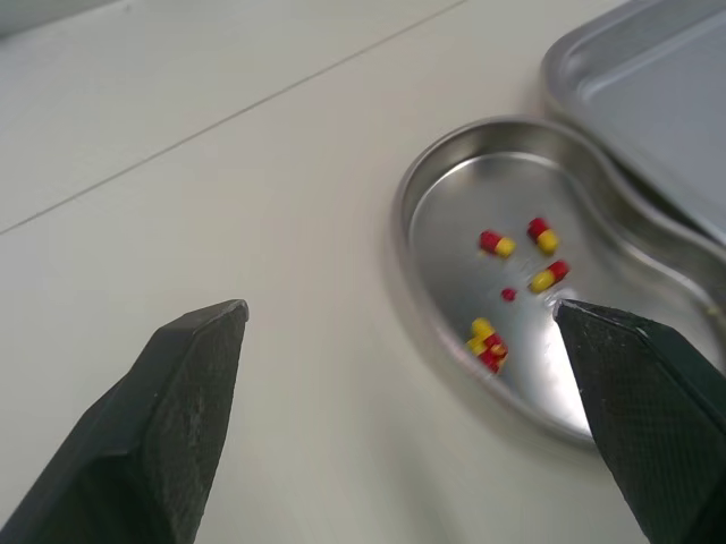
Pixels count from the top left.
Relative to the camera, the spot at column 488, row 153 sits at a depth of 25 centimetres.
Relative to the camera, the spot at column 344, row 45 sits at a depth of 33 centimetres.
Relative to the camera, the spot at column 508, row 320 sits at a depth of 20 centimetres.
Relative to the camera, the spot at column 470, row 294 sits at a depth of 21 centimetres.
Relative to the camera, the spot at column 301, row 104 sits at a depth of 31 centimetres.
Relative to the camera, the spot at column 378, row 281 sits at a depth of 22 centimetres.
